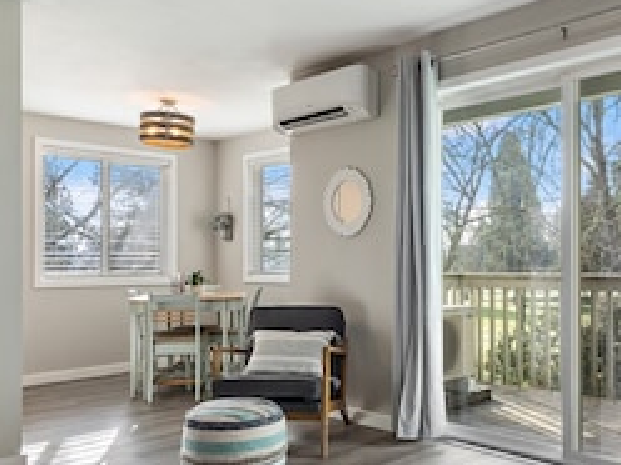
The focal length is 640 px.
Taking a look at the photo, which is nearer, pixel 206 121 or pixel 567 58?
pixel 567 58

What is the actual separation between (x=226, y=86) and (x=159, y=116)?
25.7 inches

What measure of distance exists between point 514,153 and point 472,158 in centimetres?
32

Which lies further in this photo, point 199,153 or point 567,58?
point 199,153

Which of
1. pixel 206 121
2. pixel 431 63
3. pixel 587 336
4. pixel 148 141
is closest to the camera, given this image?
pixel 587 336

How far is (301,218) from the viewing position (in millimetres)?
4979

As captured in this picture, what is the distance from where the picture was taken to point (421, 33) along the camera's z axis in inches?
161

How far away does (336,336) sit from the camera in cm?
414

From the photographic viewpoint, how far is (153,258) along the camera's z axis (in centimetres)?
717

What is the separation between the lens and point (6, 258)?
3736mm

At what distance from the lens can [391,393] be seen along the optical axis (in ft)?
13.6

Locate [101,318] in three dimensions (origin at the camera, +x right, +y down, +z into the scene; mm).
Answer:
(-1998, 868, 6700)

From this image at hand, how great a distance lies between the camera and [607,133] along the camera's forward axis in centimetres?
324

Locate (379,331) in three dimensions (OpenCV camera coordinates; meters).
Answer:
(0.49, 0.68, 4.33)

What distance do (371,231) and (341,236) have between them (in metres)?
0.29

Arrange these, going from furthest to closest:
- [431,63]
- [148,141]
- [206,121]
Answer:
[206,121], [148,141], [431,63]

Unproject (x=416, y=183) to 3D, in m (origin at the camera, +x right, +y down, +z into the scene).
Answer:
(0.69, -0.30, 3.97)

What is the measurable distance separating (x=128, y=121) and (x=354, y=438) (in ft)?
13.7

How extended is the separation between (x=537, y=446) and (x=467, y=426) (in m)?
0.50

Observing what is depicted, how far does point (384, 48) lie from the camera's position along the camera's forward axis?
14.4 ft

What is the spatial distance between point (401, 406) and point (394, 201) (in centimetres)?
132

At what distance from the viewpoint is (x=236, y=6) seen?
3.76 metres
